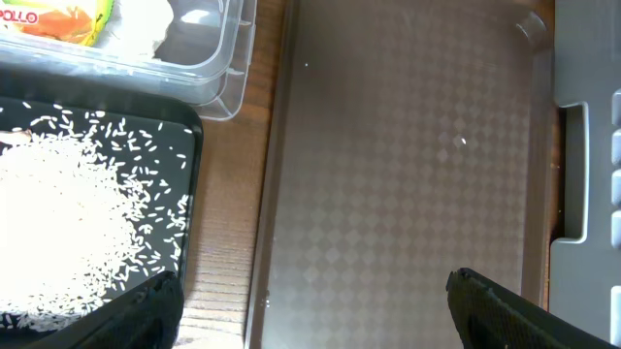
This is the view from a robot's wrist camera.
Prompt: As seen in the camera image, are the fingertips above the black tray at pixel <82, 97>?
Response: no

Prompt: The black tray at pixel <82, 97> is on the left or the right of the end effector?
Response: left

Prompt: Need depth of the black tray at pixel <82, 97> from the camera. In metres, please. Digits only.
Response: 0.236

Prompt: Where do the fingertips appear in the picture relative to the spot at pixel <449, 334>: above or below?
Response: above

